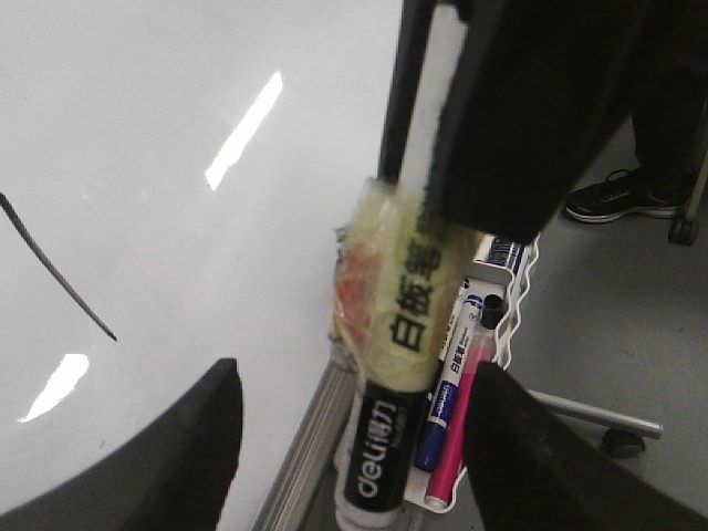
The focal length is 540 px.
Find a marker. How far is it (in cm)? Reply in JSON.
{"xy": [438, 495], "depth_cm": 36.6}
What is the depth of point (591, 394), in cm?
121.9
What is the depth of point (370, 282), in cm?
8.8
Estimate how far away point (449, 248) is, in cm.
8.4
